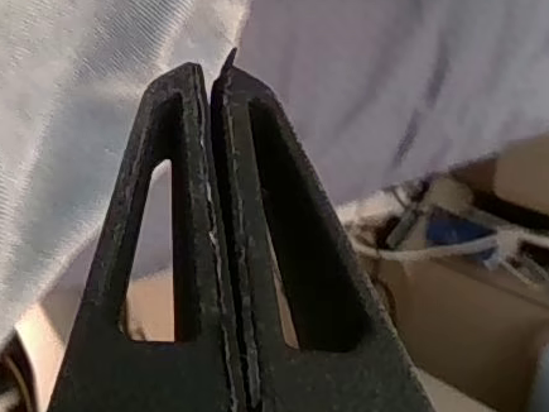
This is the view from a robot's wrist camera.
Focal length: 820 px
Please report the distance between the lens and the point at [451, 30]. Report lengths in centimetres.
41.5 cm

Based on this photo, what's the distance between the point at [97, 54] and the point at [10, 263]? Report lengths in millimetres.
67 mm

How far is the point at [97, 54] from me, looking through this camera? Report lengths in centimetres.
24.1 cm

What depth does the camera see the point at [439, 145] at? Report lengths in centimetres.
47.5 cm

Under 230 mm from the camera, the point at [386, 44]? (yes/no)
no

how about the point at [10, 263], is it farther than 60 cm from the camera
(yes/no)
no

